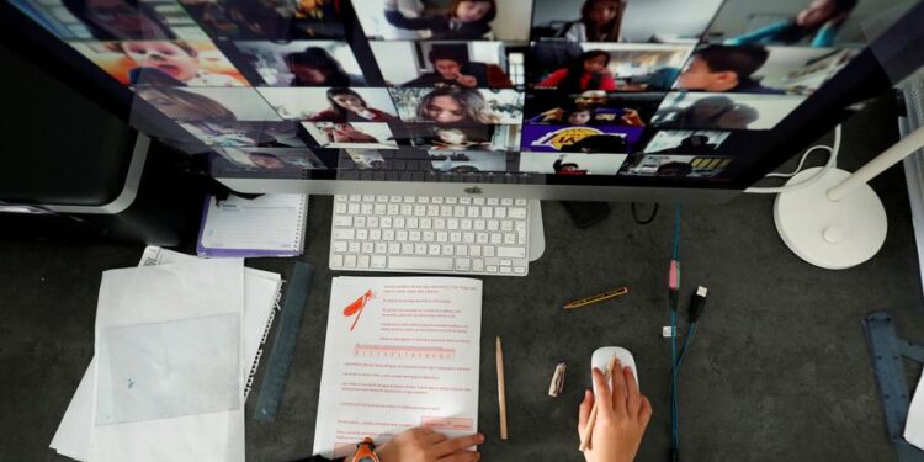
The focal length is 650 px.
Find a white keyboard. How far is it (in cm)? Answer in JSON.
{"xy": [431, 234], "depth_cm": 91.9}
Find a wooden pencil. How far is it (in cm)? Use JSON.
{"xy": [502, 391], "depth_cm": 87.0}
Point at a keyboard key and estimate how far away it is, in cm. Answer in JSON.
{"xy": [420, 264], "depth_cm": 91.5}
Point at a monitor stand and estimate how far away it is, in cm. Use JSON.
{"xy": [536, 232], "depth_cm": 94.0}
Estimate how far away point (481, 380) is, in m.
0.883
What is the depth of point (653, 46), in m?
0.543
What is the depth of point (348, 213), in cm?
93.3
